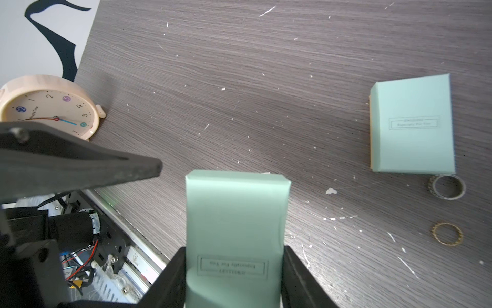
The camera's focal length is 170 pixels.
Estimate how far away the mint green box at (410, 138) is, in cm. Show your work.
True size ≈ 7.9 cm
Edge pixels: (407, 79), (413, 173)
Apparent size = √((413 - 407)² + (173 - 79)²) = 94 px
Distance from the camera = focal length · true size / apparent size = 170 · 7.9 / 94 = 14.3 cm
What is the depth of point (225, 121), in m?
0.26
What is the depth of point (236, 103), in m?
0.25
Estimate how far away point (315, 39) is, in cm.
21.7
